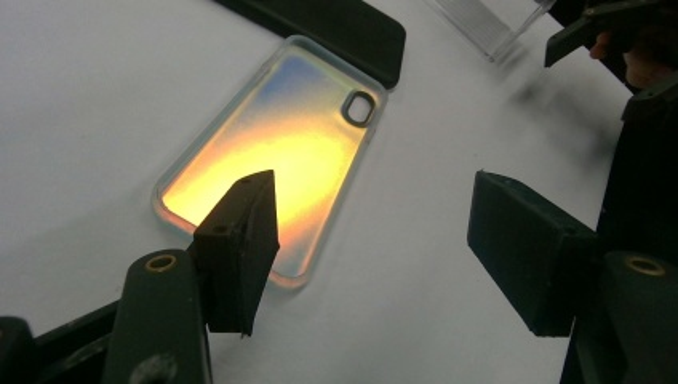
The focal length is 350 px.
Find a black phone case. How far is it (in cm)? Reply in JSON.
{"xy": [344, 24], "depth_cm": 24.4}
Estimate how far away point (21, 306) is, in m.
0.113
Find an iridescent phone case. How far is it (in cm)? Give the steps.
Position in the image: (293, 128)
Endpoints: (217, 119), (344, 189)
Size in the image = √((344 − 217)² + (189 − 119)²) = 145 px
Actual size ≈ 7.6 cm
Depth = focal length × actual size / size in the image = 350 × 7.6 / 145 = 18.3 cm
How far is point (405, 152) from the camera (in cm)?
22.5
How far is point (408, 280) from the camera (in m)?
0.181
